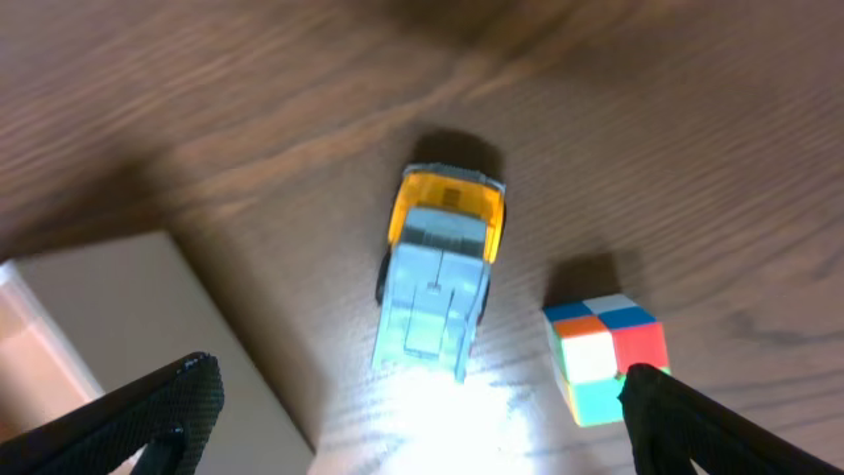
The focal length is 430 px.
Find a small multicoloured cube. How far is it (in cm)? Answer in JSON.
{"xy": [604, 334], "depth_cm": 21.4}
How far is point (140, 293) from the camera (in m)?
0.234
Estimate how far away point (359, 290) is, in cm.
27.5
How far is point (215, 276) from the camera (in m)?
0.282
